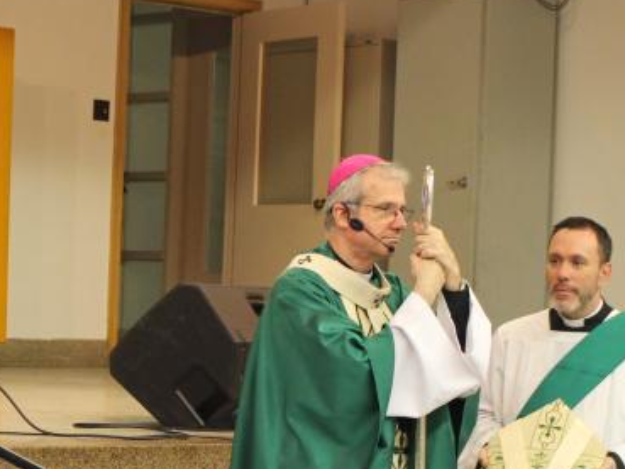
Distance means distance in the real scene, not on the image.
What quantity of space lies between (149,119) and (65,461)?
19.7ft

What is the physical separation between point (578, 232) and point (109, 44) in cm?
550

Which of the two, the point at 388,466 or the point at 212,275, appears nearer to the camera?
the point at 388,466

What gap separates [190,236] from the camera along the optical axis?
11.3 m

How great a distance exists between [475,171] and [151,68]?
2684 millimetres

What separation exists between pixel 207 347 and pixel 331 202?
6.16 ft

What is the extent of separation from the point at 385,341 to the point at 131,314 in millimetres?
7175

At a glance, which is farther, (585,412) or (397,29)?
(397,29)

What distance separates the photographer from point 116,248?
10359 millimetres

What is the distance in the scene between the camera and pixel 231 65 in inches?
435

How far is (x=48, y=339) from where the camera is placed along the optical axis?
391 inches

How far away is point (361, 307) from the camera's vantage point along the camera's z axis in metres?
4.50

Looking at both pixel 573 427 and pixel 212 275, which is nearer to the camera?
pixel 573 427

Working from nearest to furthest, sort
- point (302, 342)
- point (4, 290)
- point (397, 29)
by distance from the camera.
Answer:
point (302, 342) → point (4, 290) → point (397, 29)

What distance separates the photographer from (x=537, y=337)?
528 centimetres

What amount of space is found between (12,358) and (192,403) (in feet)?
12.0

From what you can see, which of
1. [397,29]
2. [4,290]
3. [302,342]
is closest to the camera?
[302,342]

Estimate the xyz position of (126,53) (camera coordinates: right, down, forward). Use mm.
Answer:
(-1015, -990, 10317)

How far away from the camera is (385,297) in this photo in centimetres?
458

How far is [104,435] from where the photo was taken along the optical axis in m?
5.94

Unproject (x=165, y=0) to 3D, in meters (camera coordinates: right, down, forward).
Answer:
(-0.82, -1.30, 10.55)

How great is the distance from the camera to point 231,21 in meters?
11.2

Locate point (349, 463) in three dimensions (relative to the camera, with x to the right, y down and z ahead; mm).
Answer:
(85, 525, 4388)
